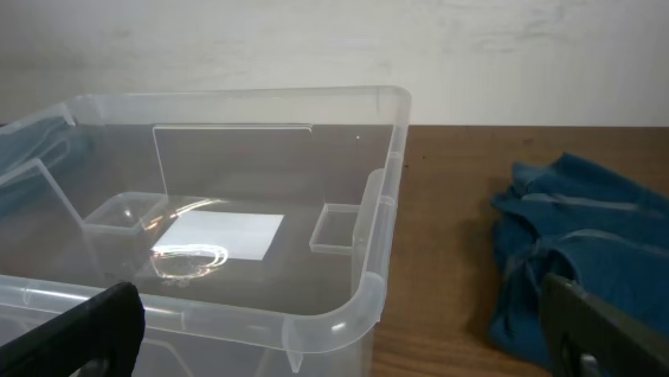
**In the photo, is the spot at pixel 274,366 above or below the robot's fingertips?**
The spot at pixel 274,366 appears below the robot's fingertips in the photo.

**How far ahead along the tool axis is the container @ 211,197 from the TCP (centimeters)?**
33.8 cm ahead.

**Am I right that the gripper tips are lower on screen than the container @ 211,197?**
Yes.

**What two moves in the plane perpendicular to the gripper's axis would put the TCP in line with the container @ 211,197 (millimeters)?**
Move 141 mm to the left and 164 mm down.

